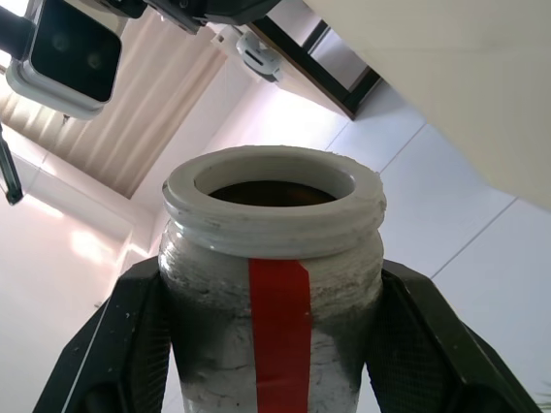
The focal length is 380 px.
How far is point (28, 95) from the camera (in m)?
0.172
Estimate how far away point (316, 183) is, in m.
0.083
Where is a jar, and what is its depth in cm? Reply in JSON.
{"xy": [277, 212], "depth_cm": 6.3}
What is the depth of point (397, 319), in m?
0.074
